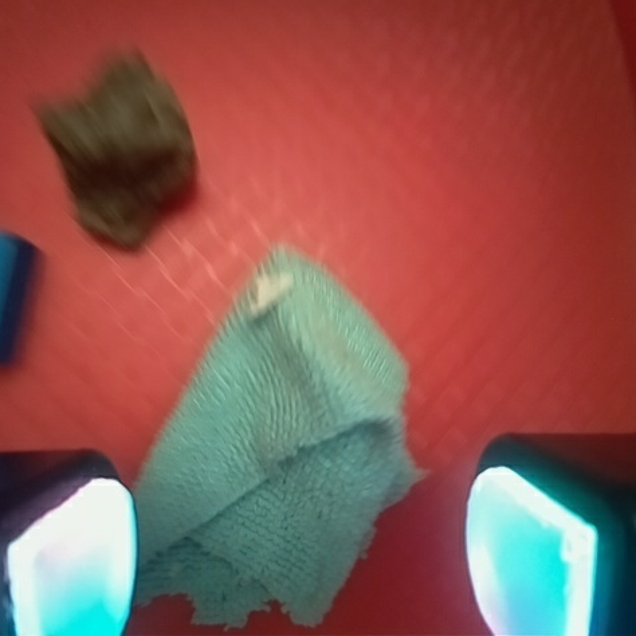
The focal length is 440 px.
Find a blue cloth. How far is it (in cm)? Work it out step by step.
Pixel: (282, 450)
Edge pixels: (178, 407), (376, 519)
Span in pixels = √((376 - 178)² + (519 - 407)²) = 227 px
Real span ≈ 5.4 cm
Depth = focal length × real span / span in pixels = 440 × 5.4 / 227 = 10.5 cm
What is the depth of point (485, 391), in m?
0.12
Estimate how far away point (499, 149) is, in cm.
12.6
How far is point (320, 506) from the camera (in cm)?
10.1
